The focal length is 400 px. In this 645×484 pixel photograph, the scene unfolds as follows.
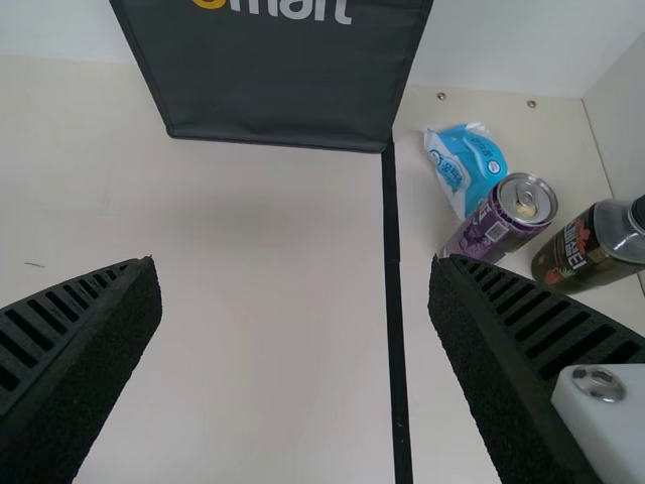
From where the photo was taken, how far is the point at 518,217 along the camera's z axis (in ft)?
1.097

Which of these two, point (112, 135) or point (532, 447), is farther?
point (112, 135)

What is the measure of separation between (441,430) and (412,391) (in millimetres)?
45

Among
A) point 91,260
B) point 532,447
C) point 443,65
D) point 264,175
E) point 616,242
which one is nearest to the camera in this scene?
point 532,447

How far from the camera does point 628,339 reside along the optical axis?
72mm

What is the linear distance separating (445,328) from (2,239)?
0.522 meters

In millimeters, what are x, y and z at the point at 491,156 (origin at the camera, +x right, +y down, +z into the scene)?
(199, -100, 466)

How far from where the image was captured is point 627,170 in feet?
1.686

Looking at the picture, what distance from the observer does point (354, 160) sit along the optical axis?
525 millimetres

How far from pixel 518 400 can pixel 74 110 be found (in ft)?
2.035

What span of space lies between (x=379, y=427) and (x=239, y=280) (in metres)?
0.212

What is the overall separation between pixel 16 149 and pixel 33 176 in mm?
51

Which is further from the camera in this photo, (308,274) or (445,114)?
(445,114)

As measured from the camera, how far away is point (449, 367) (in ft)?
1.384

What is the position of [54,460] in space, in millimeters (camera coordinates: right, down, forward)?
(-46, 37, 66)

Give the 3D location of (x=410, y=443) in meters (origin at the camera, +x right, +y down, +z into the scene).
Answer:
(0.086, 0.199, 0.388)

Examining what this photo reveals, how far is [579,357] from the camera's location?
2.82 inches

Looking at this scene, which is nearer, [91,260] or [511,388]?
[511,388]

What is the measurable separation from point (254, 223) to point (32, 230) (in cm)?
25.3

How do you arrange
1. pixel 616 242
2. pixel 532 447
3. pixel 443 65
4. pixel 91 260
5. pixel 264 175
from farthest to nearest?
1. pixel 443 65
2. pixel 264 175
3. pixel 91 260
4. pixel 616 242
5. pixel 532 447

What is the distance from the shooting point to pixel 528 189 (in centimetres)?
34.5

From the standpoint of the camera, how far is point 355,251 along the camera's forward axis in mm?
470

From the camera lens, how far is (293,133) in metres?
0.507
